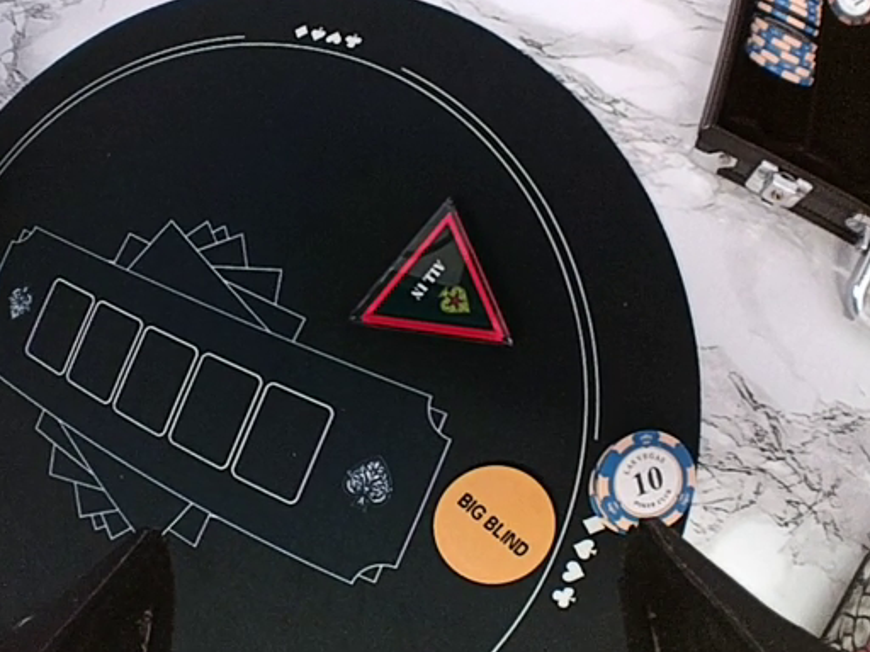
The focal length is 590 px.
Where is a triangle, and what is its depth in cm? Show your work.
Position in the image: (432, 291)
Endpoints: (431, 333), (448, 200)
Apparent size = sqrt((448 - 431)^2 + (333 - 200)^2) = 134 px
Real size: about 6.0 cm
Depth = focal length * real size / apparent size = 590 * 6.0 / 134 = 26.4 cm
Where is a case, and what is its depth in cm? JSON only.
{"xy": [813, 150], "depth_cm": 21.6}
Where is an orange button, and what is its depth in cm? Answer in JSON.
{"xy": [493, 515], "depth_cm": 21.9}
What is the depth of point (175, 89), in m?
0.313
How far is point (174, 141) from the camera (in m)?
0.301
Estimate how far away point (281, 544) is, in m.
0.228
